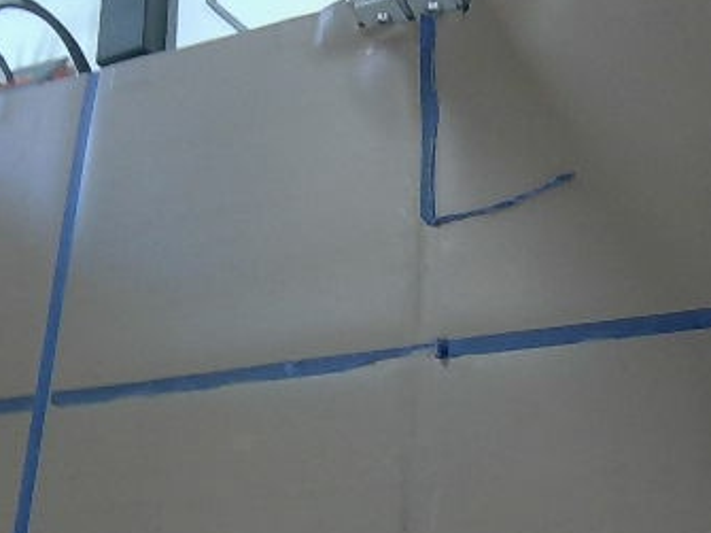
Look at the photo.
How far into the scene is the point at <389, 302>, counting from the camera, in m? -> About 0.523 m.
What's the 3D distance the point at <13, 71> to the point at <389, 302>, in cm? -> That's roughly 44.2 cm.
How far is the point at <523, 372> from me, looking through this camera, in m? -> Somewhere near 0.477 m.
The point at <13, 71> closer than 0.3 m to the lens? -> no
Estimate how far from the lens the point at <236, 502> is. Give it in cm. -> Close to 50.7 cm.
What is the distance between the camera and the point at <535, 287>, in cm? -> Maybe 49.3 cm.
